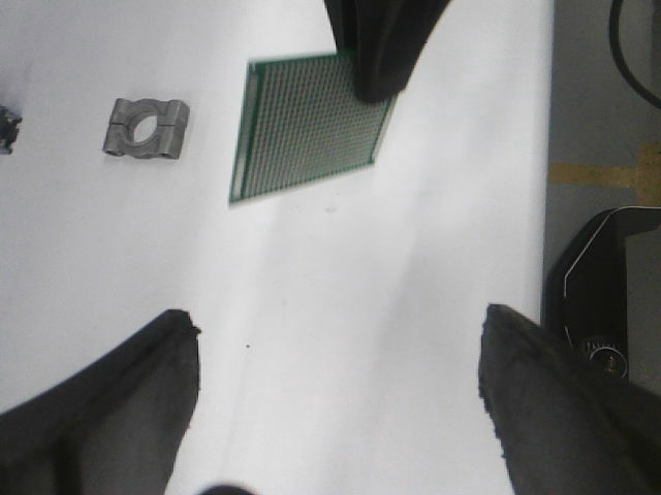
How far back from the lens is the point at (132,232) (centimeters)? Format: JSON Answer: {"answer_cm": 31.8}
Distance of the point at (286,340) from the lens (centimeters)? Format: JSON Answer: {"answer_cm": 27.2}
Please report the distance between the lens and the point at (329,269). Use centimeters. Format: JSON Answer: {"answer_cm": 27.7}
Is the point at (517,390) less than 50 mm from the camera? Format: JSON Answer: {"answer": false}
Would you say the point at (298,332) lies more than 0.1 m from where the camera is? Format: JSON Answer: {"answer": true}
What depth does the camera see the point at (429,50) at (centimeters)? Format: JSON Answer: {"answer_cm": 30.0}
